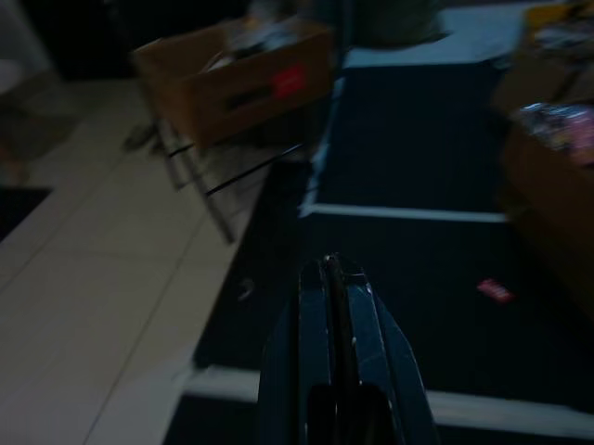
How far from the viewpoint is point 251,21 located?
1.109 m

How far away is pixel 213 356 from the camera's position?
3.113ft

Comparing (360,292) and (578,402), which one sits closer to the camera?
(360,292)

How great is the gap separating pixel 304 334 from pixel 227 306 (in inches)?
40.20

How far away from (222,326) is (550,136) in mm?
942

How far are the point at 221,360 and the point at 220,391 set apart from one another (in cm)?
7.6

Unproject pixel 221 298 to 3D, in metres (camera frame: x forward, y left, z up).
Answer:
(1.075, 0.221, -0.219)

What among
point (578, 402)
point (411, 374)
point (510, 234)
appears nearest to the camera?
point (411, 374)

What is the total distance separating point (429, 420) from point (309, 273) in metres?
0.039

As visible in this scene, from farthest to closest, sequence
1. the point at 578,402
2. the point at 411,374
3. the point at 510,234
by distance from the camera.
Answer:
the point at 510,234
the point at 578,402
the point at 411,374

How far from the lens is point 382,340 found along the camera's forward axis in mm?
73

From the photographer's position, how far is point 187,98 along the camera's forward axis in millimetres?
865

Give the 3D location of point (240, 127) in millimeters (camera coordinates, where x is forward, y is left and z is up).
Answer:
(975, 151, 241)

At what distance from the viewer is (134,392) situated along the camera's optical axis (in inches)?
37.44

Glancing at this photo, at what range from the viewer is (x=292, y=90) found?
1.006 m

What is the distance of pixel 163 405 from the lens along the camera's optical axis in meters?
0.911

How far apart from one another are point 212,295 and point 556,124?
3.243ft

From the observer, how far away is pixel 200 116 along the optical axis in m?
0.900

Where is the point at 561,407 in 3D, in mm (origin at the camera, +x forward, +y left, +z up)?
(807, -554, -395)

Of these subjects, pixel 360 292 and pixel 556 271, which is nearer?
pixel 360 292

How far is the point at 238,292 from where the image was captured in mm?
1081

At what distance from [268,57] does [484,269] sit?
0.792 metres

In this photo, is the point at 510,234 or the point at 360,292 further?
the point at 510,234
